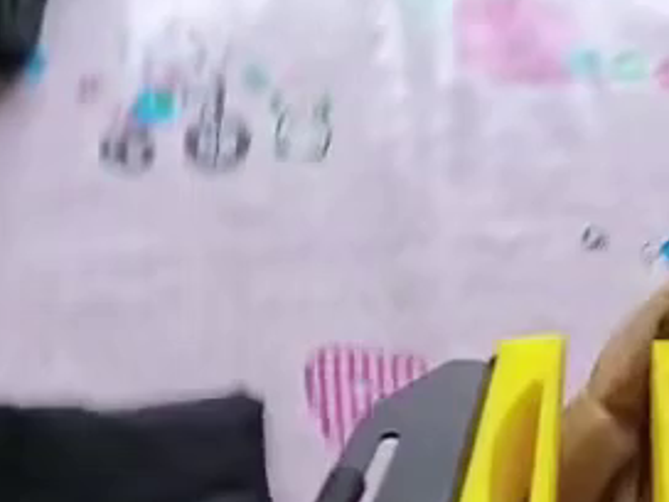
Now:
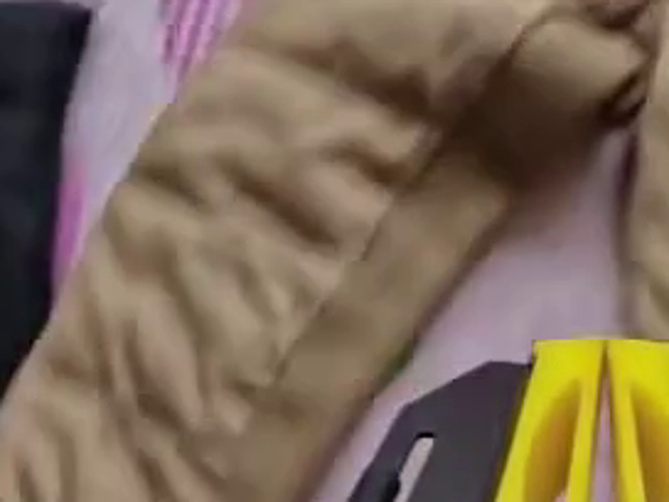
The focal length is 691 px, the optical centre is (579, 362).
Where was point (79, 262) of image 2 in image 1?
out of view
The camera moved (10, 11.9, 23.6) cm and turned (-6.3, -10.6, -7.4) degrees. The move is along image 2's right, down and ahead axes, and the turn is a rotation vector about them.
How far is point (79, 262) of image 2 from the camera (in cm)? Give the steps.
In image 1: out of view, so can't triangulate
Depth by eye ≈ 23.6 cm
